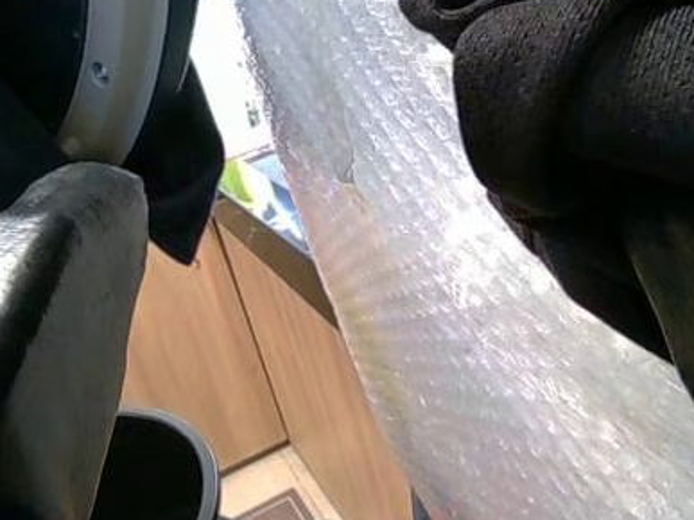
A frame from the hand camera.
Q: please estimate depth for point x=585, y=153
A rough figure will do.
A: 7 cm
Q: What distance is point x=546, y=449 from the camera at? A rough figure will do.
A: 19 cm
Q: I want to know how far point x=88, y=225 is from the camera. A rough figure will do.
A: 7 cm
